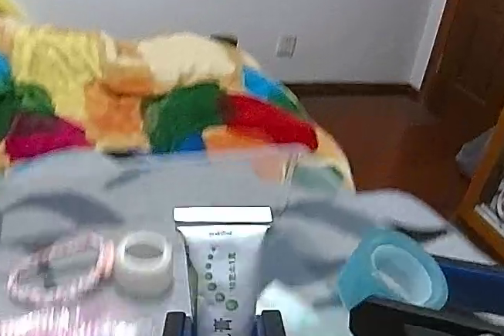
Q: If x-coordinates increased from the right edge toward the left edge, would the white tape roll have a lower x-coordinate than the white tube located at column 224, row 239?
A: no
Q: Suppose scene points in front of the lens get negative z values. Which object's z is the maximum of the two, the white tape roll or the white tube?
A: the white tube
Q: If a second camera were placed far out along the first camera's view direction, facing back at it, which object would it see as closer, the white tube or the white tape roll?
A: the white tape roll
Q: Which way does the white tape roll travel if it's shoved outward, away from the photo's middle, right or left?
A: left
